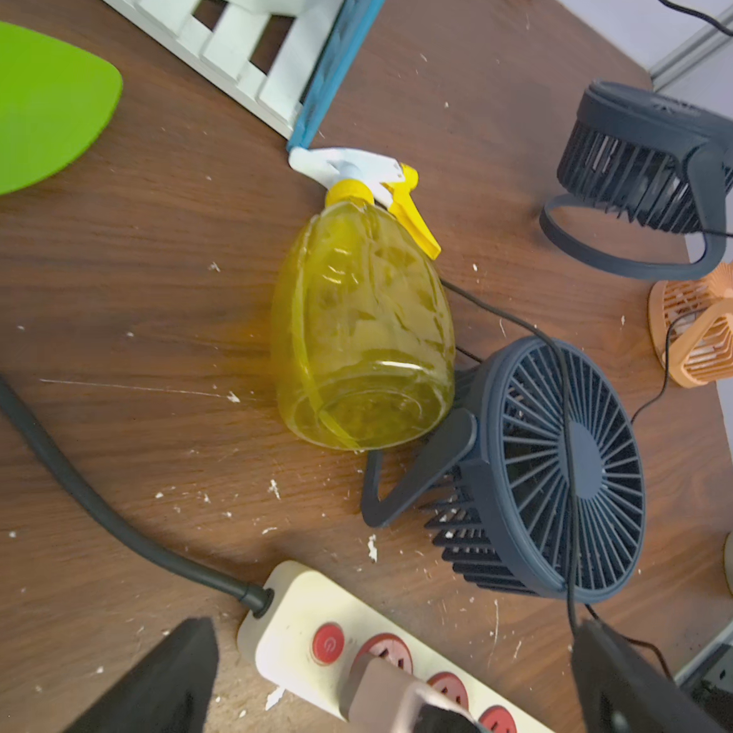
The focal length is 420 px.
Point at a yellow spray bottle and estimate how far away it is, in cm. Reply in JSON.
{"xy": [363, 320], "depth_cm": 17.7}
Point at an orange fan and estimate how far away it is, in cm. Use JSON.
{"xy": [717, 346], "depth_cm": 45.3}
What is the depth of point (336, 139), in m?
0.29
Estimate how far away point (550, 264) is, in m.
0.41
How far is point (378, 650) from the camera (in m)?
0.21
